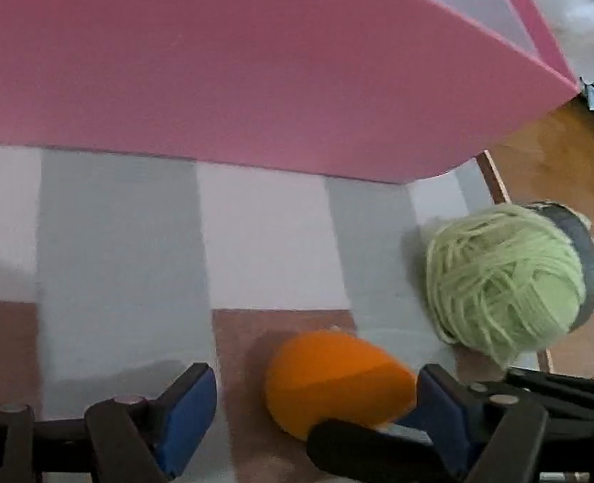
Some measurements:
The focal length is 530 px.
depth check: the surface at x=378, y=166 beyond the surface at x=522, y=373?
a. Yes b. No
a. Yes
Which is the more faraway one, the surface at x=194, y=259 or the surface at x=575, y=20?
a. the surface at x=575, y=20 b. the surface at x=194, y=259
a. the surface at x=575, y=20
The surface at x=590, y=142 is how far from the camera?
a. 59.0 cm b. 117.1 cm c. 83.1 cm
a. 59.0 cm
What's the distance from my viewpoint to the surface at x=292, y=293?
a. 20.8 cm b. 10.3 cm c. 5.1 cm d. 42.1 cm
a. 20.8 cm
